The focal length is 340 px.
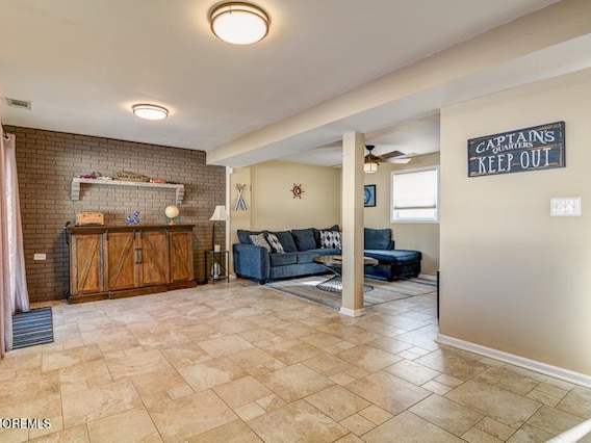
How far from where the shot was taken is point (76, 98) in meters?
3.59

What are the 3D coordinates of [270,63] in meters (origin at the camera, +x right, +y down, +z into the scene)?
(-0.22, -1.33, 2.88)

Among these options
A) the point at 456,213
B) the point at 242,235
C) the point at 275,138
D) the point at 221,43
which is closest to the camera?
the point at 221,43

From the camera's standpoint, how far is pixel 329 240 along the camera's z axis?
7663 mm

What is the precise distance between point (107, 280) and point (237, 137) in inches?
115

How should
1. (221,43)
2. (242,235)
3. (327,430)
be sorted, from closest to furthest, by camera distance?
1. (327,430)
2. (221,43)
3. (242,235)

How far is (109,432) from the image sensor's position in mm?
1854

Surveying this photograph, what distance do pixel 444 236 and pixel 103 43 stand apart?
129 inches

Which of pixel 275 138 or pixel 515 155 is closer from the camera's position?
pixel 515 155

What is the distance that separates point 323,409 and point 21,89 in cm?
405

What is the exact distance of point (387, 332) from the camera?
3568mm

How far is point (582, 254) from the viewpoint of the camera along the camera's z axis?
8.15 feet

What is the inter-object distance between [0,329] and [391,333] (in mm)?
3536

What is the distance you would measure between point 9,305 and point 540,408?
422 centimetres

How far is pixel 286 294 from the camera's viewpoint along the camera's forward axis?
17.3 ft

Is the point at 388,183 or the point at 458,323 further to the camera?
the point at 388,183

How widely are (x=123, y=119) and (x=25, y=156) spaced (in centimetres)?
173

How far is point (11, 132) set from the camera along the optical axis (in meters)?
4.63

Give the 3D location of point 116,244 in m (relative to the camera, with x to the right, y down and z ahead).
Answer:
(-2.68, 0.35, 4.99)

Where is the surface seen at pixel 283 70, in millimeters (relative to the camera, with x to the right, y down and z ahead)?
(-109, -1332, 2996)

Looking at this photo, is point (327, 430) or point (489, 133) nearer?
point (327, 430)

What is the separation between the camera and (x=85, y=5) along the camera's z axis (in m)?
2.05

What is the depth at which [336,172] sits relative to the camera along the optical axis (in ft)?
29.1
